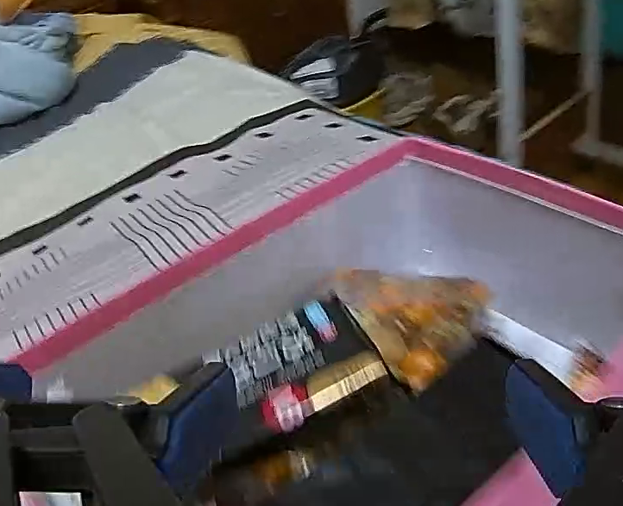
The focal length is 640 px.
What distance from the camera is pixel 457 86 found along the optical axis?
5.331ft

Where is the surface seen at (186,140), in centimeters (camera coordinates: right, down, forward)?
(-14.2, -12.5, 70.9)

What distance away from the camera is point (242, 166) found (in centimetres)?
62.8

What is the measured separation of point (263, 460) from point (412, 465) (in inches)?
2.18

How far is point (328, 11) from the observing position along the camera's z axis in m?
1.283

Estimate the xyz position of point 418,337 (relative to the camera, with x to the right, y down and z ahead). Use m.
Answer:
(0.046, 0.037, 0.275)

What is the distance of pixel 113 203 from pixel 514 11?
648 mm

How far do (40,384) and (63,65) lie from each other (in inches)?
27.89

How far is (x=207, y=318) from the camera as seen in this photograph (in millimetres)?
348

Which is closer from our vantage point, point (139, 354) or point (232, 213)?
point (139, 354)

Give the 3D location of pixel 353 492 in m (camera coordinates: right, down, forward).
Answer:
(0.012, 0.077, 0.196)

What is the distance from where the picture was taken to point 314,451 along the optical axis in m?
0.223

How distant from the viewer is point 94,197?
25.42 inches

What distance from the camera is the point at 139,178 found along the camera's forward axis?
0.656 m

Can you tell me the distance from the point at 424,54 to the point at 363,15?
8.85 inches

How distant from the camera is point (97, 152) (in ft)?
2.398

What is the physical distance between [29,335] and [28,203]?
0.252m

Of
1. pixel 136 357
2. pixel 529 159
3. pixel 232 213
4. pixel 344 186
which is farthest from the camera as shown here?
pixel 529 159

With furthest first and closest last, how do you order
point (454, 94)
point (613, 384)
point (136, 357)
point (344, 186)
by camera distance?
1. point (454, 94)
2. point (344, 186)
3. point (136, 357)
4. point (613, 384)

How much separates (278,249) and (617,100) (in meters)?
1.199

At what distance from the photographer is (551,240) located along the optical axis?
337mm

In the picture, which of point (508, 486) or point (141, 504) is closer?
point (141, 504)

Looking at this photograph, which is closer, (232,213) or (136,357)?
(136,357)
